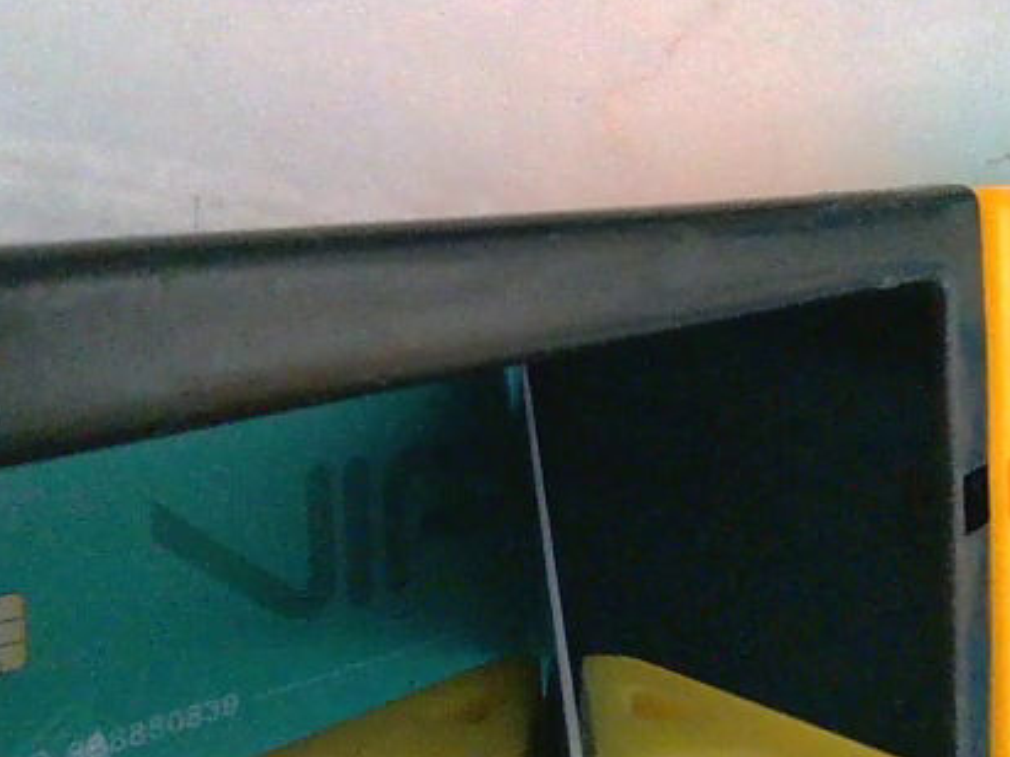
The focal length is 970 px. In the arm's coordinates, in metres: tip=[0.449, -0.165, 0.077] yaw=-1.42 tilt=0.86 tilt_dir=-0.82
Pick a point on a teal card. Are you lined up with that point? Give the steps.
Teal card: at (126, 591)
Spot straight below the gripper: (324, 613)
Error right in the picture ~ -0.025 m
Error up in the picture ~ 0.008 m
Picture right, in the arm's axes = (cos(yaw), sin(yaw)) = (cos(-1.42), sin(-1.42)) = (0.150, -0.989)
Picture up, in the arm's axes = (-sin(yaw), cos(yaw)) = (0.989, 0.150)
Move = error right * picture right + error up * picture up = -0.025 * (0.150, -0.989) + 0.008 * (0.989, 0.150) = (0.004, 0.026) m
Target = tip + move = (0.449, -0.165) + (0.004, 0.026) = (0.453, -0.139) m
Distance to move = sqrt(0.004**2 + 0.026**2) = 0.026 m
Lined up (within 0.02 m)? 0.026 >= 0.02, so no
